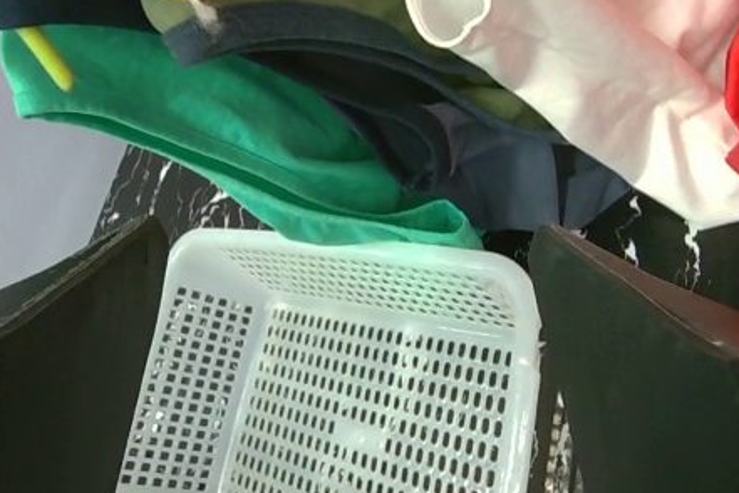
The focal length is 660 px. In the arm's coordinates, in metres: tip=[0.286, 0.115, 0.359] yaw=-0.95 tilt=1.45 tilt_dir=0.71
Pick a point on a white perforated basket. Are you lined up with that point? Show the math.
White perforated basket: at (339, 394)
Going straight down, the gripper lands at: (690, 423)
Error right in the image ≈ -0.257 m
Error up in the image ≈ 0.046 m
Image right, in the arm's axes = (cos(yaw), sin(yaw)) = (cos(-0.95), sin(-0.95)) = (0.582, -0.813)
Image up, in the arm's axes = (-sin(yaw), cos(yaw)) = (0.813, 0.582)
Move = error right * image right + error up * image up = -0.257 * (0.582, -0.813) + 0.046 * (0.813, 0.582) = (-0.112, 0.236) m
Goal = tip + move = (0.286, 0.115) + (-0.112, 0.236) = (0.174, 0.351) m
Distance to move = sqrt((-0.112)^2 + 0.236^2) = 0.261 m
Lined up (within 0.02 m)? 0.261 >= 0.02, so no
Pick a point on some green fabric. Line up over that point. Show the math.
Green fabric: at (228, 118)
Going straight down, the gripper lands at: (690, 423)
Error right in the image ≈ -0.132 m
Error up in the image ≈ 0.128 m
Image right, in the arm's axes = (cos(yaw), sin(yaw)) = (cos(-0.95), sin(-0.95)) = (0.582, -0.813)
Image up, in the arm's axes = (-sin(yaw), cos(yaw)) = (0.813, 0.582)
Move = error right * image right + error up * image up = -0.132 * (0.582, -0.813) + 0.128 * (0.813, 0.582) = (0.027, 0.182) m
Goal = tip + move = (0.286, 0.115) + (0.027, 0.182) = (0.313, 0.297) m
Distance to move = sqrt(0.027^2 + 0.182^2) = 0.184 m
Already lined up (within 0.02 m)? 0.184 >= 0.02, so no
